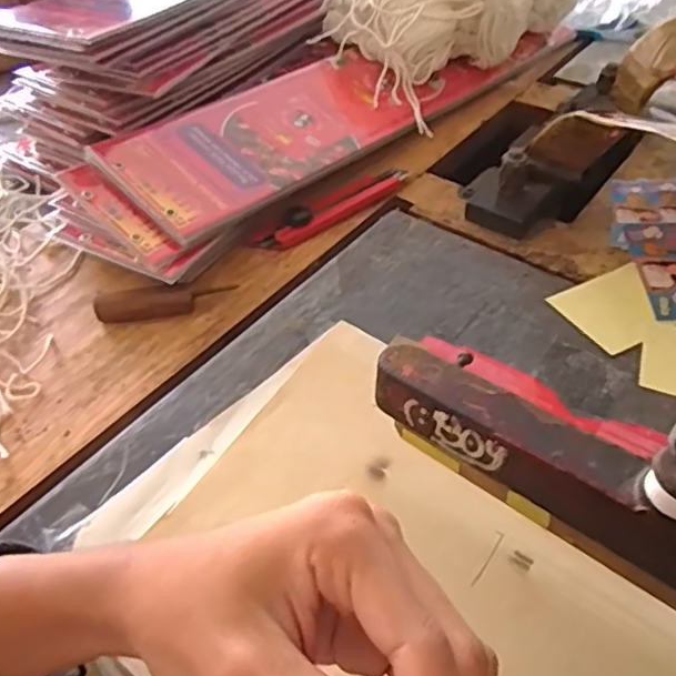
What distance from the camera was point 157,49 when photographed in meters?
0.50

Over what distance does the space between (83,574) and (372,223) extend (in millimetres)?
354

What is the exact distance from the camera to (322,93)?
0.57 m

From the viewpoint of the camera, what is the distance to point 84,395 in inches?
15.86

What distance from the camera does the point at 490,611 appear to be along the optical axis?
305 millimetres

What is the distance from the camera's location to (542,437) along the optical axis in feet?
0.87

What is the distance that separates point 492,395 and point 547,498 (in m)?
0.05

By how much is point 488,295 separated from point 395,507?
0.17m

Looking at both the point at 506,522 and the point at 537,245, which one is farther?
the point at 537,245

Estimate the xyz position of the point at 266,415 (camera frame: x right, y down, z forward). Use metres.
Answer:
(-0.041, 0.045, 0.384)

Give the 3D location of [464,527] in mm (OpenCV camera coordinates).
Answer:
(62, 92, 329)

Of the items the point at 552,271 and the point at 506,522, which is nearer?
the point at 506,522

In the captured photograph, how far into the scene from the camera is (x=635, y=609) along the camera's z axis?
0.30 metres

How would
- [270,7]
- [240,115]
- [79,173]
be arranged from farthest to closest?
[270,7] > [240,115] > [79,173]

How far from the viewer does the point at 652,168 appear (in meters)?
0.56

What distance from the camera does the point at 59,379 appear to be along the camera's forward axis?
0.41 meters

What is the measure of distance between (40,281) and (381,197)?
26.9 centimetres

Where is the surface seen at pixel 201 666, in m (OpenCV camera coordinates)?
(-0.037, 0.089, 0.182)

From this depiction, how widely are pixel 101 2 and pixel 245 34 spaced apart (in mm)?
125

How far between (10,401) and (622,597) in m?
0.35

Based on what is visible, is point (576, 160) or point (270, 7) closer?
point (576, 160)

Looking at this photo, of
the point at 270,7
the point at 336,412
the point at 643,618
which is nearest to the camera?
the point at 643,618

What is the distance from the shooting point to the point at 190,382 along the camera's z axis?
40.3 centimetres
